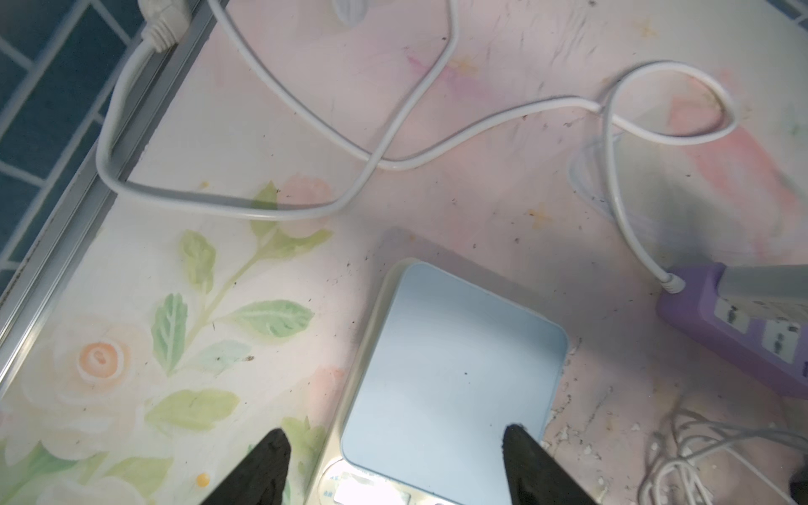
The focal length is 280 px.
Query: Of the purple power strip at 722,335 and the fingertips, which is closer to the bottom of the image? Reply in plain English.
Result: The fingertips are closer to the bottom edge than the purple power strip at 722,335.
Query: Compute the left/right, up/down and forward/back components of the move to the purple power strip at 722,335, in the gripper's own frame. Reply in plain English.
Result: The fingertips will meet the purple power strip at 722,335 after a gripper-frame move of 0.26 m to the right, 0.05 m down and 0.11 m forward.
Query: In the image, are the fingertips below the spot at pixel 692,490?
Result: No.
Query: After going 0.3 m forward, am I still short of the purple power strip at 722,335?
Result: no
